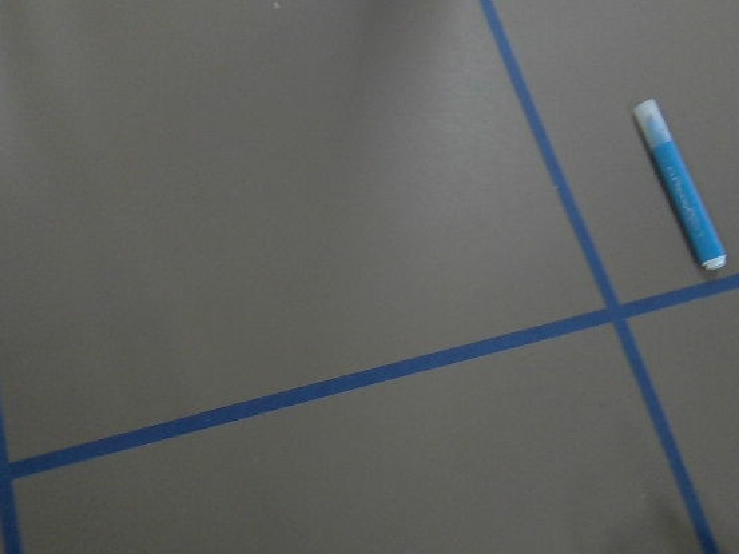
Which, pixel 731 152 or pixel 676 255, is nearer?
pixel 676 255

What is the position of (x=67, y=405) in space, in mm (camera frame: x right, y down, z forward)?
(-185, 79, 383)

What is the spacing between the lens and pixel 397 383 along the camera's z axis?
39.7 centimetres

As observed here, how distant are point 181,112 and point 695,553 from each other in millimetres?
448

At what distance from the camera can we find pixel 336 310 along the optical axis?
0.409 meters

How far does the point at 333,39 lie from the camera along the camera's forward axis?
47.2 centimetres

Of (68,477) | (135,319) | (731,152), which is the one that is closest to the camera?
(68,477)

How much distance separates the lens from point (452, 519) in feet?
1.228

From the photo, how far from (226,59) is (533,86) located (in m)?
0.229

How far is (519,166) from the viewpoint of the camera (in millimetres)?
448

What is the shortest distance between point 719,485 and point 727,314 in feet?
0.380

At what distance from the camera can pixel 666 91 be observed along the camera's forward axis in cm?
47.5

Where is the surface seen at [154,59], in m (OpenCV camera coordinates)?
(-0.156, -0.158, 0.459)

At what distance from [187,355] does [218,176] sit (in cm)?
12.6

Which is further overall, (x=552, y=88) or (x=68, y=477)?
(x=552, y=88)

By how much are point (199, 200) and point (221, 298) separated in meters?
0.071

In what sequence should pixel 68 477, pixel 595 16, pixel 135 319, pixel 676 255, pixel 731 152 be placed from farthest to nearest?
pixel 595 16 > pixel 731 152 > pixel 676 255 > pixel 135 319 > pixel 68 477

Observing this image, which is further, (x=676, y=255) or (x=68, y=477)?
(x=676, y=255)

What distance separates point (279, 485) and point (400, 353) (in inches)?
4.35

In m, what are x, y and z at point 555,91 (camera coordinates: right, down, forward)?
(0.140, -0.140, 0.469)

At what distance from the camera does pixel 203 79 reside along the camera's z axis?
456 millimetres

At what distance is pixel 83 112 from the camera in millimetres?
443

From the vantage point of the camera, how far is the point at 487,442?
0.389 m
